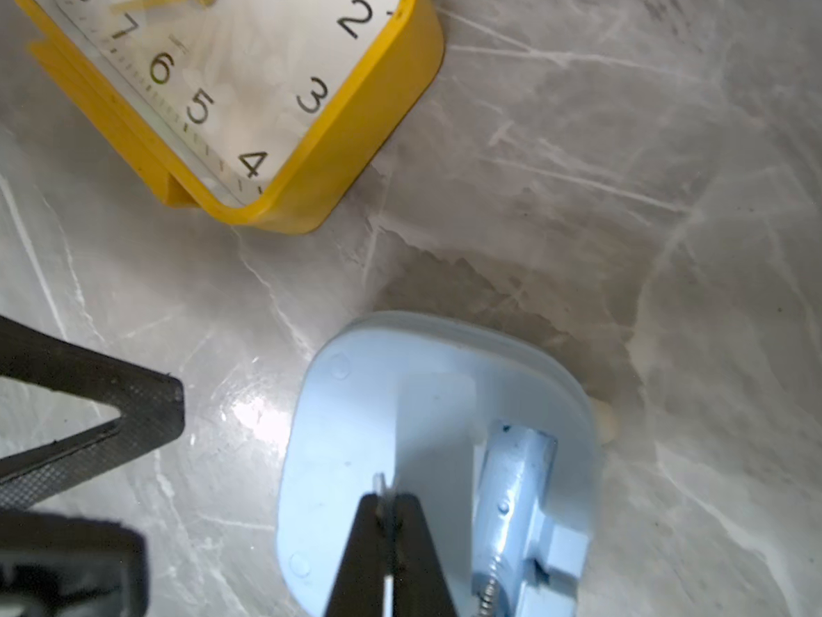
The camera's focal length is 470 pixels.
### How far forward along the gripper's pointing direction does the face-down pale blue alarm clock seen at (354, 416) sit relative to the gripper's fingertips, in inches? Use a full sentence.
Looking down the gripper's axis, the fingertips are behind the face-down pale blue alarm clock seen at (354, 416) by 1.7 in.

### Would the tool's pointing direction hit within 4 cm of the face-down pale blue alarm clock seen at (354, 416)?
Yes.

